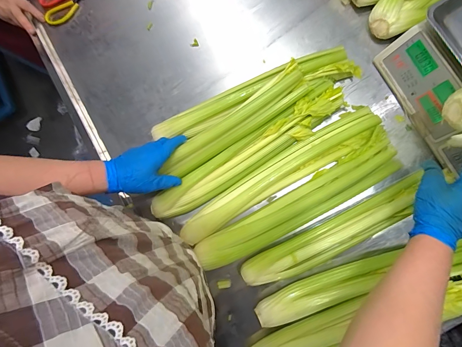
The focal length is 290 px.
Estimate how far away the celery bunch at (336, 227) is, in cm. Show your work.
Edge pixels: (240, 275), (419, 181)
Actual span ≈ 36.7 cm
Span in pixels = √((419 − 240)² + (275 − 181)²) = 202 px
Distance = focal length × actual span ÷ span in pixels = 290 × 36.7 ÷ 202 = 52.7 cm
